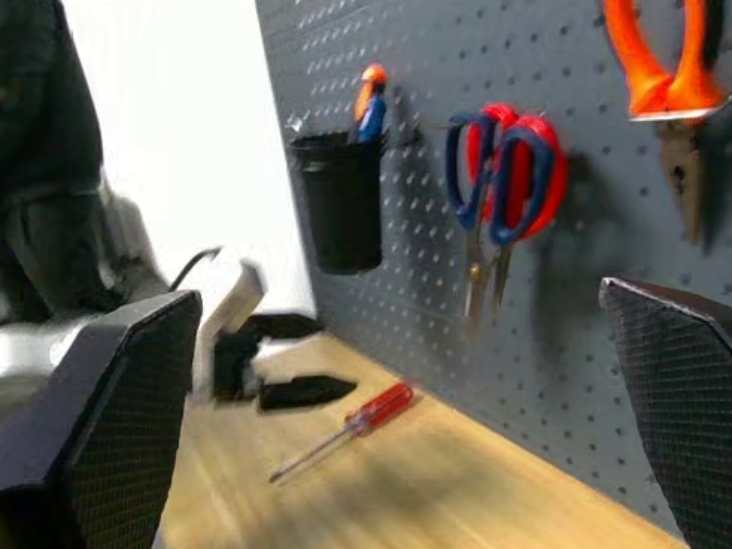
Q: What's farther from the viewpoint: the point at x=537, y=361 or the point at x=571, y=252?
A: the point at x=537, y=361
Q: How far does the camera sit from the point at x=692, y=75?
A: 26.6 cm
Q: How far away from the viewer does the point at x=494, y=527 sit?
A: 43.5 cm
